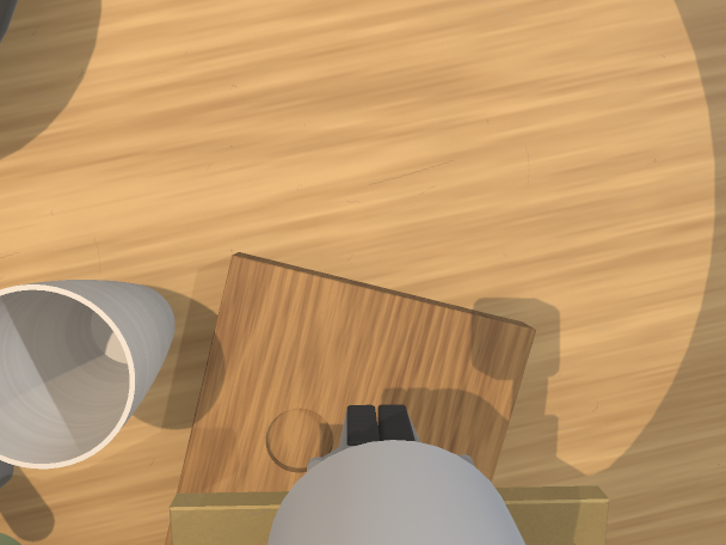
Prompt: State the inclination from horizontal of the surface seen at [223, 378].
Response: 0 deg

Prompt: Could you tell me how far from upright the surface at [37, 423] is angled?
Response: 6 deg

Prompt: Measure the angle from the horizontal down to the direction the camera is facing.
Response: 82 deg

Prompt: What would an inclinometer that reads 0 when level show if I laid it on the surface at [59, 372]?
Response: 80 deg

